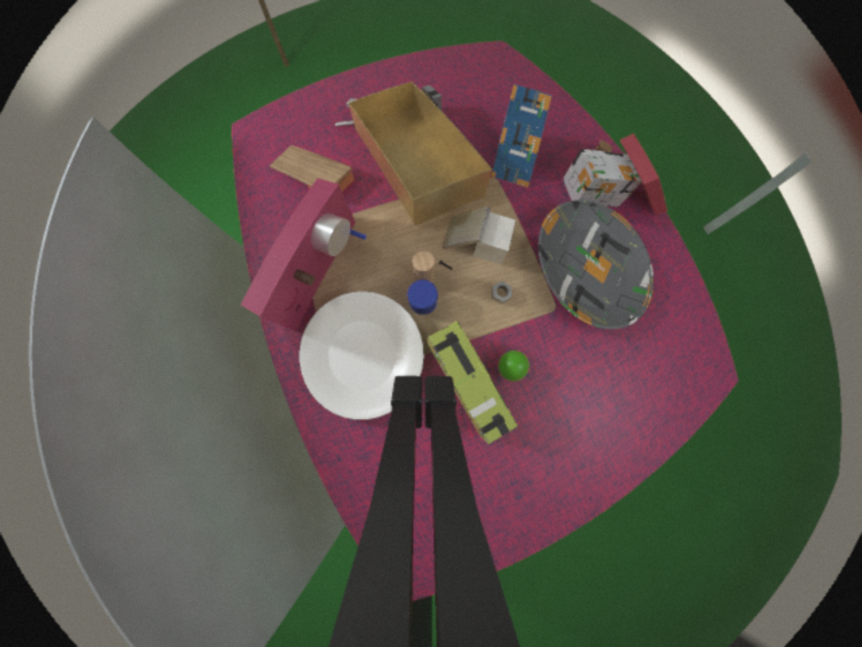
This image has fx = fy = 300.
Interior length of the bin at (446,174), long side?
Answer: ~25.6 cm.
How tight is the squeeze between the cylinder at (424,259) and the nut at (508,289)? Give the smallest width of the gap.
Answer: ~8.2 cm.
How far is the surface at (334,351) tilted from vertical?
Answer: ~88°.
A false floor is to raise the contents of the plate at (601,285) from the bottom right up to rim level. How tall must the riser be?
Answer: ~2.7 cm.
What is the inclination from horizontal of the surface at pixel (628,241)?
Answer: ~38°.
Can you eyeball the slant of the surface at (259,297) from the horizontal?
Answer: ~0°.
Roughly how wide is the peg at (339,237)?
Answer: ~5.0 cm.
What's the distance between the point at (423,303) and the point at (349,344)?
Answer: ~11.6 cm.
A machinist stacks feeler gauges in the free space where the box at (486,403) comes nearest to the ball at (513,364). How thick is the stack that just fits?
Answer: ~2.1 cm.
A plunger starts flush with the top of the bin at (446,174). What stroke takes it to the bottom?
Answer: ~6.7 cm.
